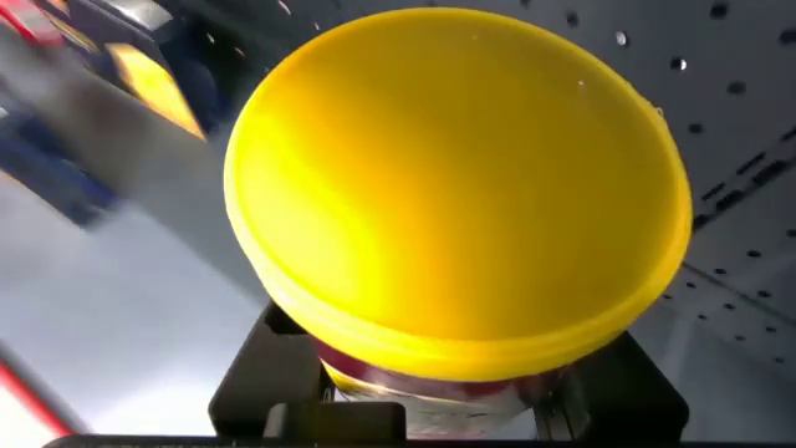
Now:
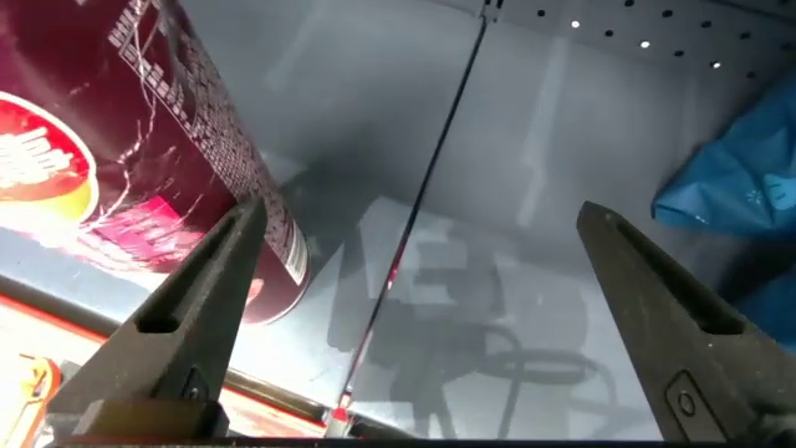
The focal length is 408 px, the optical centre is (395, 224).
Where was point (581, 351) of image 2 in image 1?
out of view
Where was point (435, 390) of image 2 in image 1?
out of view
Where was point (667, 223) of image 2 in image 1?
out of view
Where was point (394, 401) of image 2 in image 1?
out of view
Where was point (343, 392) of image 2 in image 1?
out of view
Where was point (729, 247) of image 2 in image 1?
out of view
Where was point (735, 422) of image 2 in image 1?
on the gripper
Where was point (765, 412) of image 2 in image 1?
on the gripper
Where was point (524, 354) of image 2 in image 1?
out of view
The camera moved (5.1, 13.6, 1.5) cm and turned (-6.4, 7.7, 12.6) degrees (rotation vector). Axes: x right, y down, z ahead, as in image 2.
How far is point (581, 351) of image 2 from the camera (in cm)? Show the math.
Match in image 1: out of view, so can't triangulate
Estimated depth ≈ 23.9 cm
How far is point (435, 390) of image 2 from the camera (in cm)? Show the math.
Match in image 1: out of view, so can't triangulate
Estimated depth ≈ 22.8 cm
